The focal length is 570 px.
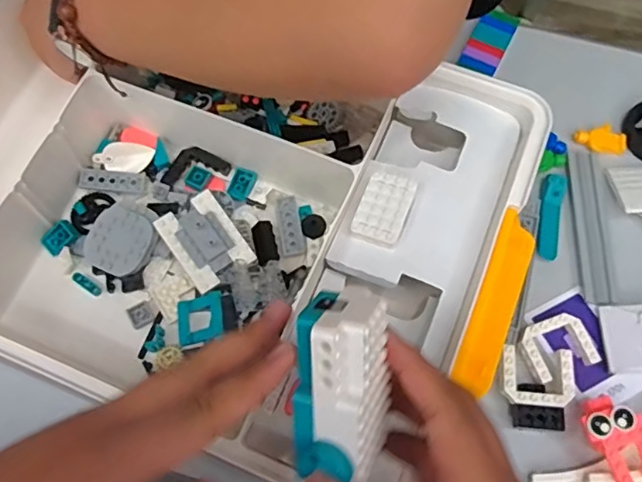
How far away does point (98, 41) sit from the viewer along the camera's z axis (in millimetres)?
356

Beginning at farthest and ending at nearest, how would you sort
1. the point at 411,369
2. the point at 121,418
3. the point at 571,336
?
1. the point at 571,336
2. the point at 411,369
3. the point at 121,418

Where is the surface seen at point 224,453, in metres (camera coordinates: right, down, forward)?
(-0.054, 0.120, 0.313)

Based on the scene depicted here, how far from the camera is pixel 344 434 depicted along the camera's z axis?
232mm

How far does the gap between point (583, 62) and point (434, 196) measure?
229 mm

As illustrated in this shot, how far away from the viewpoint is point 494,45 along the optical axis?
510 millimetres

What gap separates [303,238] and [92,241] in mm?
154

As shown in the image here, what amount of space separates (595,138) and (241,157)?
287 mm

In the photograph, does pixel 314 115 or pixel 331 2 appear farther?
pixel 314 115

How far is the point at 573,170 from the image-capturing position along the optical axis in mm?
467

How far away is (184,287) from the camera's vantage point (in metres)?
0.411

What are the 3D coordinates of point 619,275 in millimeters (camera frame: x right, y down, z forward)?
(224, 27, 436)

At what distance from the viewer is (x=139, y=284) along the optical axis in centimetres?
40.8

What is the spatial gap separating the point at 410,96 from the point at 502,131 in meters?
0.069

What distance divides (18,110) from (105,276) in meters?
0.174

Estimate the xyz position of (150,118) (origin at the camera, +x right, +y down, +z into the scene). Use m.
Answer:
(-0.138, -0.098, 0.461)

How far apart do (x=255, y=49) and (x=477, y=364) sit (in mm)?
223

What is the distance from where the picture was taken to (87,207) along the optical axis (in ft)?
1.425

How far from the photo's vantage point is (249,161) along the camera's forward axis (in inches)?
17.61

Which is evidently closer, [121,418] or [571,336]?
[121,418]

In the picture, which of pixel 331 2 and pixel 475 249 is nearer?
pixel 331 2

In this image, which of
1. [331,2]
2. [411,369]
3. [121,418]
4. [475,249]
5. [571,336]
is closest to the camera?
[121,418]

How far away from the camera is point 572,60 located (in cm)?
51.0
